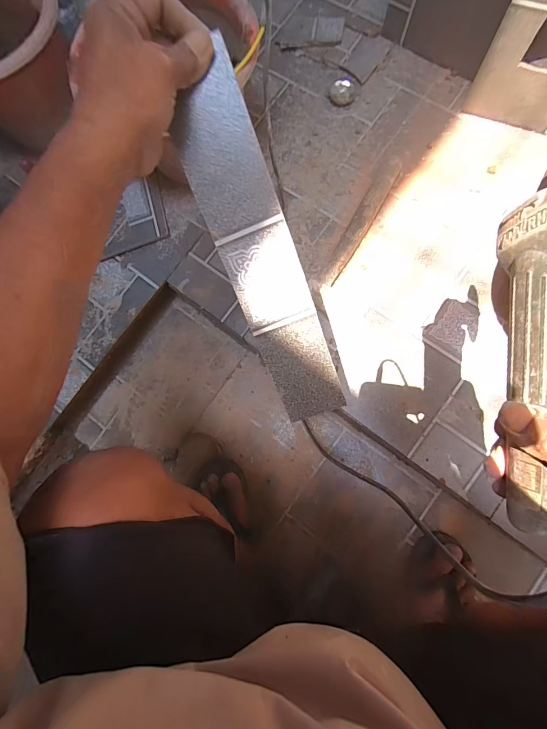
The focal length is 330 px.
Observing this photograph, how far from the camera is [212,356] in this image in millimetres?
700

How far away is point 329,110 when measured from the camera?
2.173 ft

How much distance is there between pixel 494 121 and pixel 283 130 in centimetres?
39.1

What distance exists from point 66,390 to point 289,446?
0.441 m

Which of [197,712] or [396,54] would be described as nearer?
[197,712]

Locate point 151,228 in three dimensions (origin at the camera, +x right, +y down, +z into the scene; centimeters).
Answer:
(-24.3, -27.0, 65.9)

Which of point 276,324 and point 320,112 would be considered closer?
point 276,324

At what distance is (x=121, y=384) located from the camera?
0.710 meters

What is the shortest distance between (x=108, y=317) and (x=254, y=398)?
1.088 ft

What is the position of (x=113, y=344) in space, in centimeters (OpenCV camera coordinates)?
(-31.4, -3.9, 64.8)

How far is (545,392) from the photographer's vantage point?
7.47 inches

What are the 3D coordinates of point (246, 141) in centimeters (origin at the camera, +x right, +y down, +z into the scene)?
(-2.4, -20.3, 30.1)

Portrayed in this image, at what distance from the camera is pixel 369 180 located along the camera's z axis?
623 mm

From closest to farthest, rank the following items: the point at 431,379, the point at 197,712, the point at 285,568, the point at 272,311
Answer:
the point at 197,712 < the point at 272,311 < the point at 431,379 < the point at 285,568

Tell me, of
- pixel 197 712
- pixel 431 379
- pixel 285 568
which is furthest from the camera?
pixel 285 568

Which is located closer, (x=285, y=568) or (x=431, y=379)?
(x=431, y=379)

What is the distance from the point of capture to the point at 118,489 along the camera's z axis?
0.864 feet

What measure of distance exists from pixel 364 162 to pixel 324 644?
0.731 m

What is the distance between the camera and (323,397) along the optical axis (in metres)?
0.402

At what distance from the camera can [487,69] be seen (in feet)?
1.863

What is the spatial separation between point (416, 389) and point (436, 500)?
0.692 feet

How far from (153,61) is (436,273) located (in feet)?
1.698

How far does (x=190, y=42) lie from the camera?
264 mm
